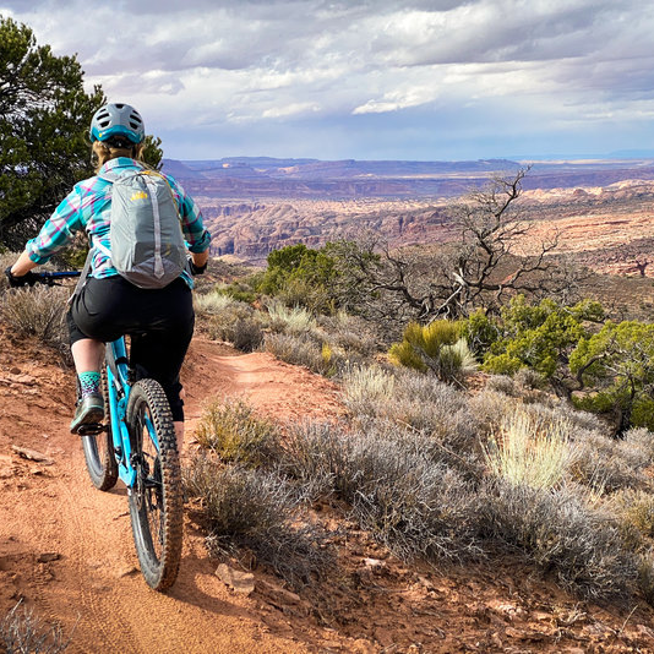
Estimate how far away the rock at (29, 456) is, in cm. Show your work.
Edge pixels: (11, 448), (53, 462)
True size ≈ 31.5 cm
Size in the image = √((53 − 11)² + (462 − 448)²) = 44 px
Focal length ≈ 570 px
Depth = focal length × true size ÷ size in the image = 570 × 31.5 ÷ 44 = 408.1 cm
